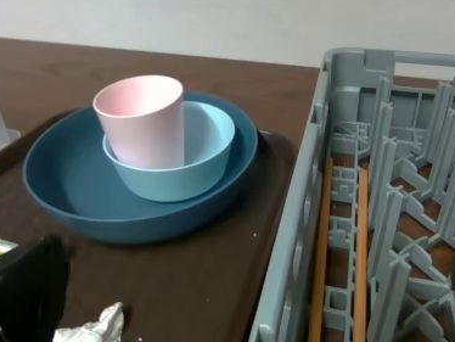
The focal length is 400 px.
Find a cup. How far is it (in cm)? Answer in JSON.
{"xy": [139, 104], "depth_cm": 35.7}
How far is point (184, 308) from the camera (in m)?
0.265
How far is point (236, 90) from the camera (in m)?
0.554
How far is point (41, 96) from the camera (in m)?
0.551
